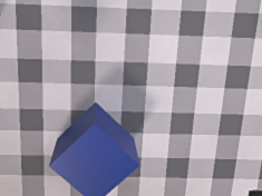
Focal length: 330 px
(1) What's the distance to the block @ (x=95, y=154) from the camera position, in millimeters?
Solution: 156
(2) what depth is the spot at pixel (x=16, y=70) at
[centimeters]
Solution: 17.0
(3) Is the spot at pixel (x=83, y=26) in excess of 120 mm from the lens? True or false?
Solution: true
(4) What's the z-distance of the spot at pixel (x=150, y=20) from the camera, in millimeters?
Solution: 168
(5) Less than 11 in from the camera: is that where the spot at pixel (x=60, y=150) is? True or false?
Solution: true
